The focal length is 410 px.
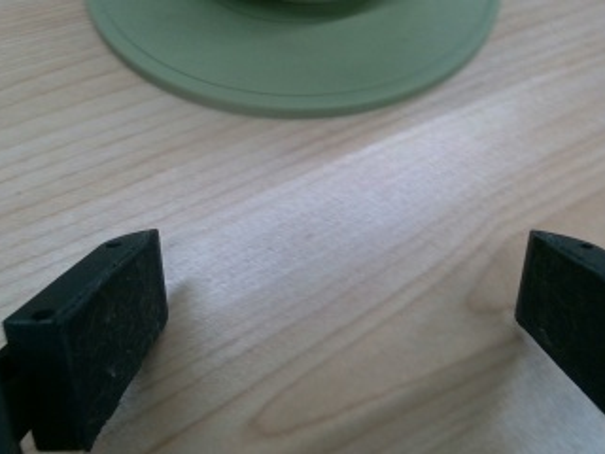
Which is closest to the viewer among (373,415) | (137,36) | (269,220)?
(373,415)

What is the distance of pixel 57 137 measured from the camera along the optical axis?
0.122 m

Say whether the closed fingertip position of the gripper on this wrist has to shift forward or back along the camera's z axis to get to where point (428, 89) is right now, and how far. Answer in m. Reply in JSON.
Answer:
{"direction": "forward", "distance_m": 0.022}

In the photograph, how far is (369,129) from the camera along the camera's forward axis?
5.00 inches

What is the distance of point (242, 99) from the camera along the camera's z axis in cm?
12.7

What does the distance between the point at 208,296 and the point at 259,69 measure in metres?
0.075

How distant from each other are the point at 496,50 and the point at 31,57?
6.32 inches

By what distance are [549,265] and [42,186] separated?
12.7cm

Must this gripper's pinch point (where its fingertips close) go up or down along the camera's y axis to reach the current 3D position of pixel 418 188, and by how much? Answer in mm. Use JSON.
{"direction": "up", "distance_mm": 19}

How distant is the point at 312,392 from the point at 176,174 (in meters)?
0.069

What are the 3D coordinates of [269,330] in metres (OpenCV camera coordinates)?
(-0.008, 0.025, 0.098)

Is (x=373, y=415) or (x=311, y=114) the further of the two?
(x=311, y=114)

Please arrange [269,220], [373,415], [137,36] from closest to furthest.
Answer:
[373,415]
[269,220]
[137,36]

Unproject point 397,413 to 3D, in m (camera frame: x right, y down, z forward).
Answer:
(0.021, 0.041, 0.091)

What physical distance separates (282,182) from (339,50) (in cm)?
5.3

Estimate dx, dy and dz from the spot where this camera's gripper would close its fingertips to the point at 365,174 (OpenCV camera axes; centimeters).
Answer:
(0.9, -2.3, 0.6)

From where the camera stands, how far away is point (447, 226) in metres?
0.113

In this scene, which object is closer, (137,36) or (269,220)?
(269,220)

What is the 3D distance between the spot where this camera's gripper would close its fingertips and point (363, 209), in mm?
15

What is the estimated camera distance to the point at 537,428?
0.090m

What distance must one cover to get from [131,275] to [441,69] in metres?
0.115

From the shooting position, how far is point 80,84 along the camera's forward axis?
132 millimetres

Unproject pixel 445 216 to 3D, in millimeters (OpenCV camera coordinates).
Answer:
(40, -3, 114)

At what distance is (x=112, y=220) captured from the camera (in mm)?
110

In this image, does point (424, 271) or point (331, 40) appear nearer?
point (424, 271)

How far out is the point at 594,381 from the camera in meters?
0.069

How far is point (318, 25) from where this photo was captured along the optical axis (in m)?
0.141
